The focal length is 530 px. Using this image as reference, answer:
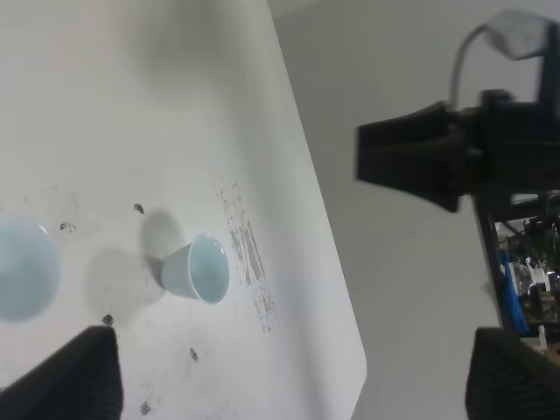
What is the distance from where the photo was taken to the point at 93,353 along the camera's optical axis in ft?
0.341

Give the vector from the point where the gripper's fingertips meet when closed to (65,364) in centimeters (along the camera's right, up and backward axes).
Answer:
(-4.4, 0.2, 2.5)

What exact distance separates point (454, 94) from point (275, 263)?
1.310 ft

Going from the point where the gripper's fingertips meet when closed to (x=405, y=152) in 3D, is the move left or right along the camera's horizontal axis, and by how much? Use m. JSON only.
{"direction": "right", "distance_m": 0.069}

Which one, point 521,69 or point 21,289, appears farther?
point 521,69

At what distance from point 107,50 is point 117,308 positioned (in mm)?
202

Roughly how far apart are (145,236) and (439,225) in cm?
59.0

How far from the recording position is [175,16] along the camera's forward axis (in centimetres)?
52.5

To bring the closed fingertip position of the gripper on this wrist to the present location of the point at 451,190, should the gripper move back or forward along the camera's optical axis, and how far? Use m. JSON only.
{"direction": "forward", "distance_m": 0.197}

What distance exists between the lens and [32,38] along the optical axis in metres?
0.357

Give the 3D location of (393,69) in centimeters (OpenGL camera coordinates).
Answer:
(16.6, 22.1, -81.7)

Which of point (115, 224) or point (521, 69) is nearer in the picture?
point (115, 224)

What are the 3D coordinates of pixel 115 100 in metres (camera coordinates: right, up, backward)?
(-0.134, 0.090, -0.422)

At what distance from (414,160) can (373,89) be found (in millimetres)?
541

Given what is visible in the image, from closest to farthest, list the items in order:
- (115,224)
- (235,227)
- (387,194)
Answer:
(115,224) < (235,227) < (387,194)

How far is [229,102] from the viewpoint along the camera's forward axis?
59.7 cm

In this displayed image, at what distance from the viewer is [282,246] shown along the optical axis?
65.6 cm

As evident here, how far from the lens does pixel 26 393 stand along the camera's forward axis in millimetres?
89

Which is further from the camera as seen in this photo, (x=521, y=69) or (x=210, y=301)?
(x=521, y=69)

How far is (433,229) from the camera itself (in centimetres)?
89.0

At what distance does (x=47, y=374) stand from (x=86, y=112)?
1.075 ft

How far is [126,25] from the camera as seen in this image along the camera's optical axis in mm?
451

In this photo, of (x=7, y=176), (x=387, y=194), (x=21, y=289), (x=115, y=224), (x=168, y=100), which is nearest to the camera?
(x=21, y=289)

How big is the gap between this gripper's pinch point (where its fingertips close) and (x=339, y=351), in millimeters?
673

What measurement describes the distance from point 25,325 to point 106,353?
0.237 m

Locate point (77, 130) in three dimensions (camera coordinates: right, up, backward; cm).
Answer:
(-14.7, 5.9, -37.9)

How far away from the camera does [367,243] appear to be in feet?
3.048
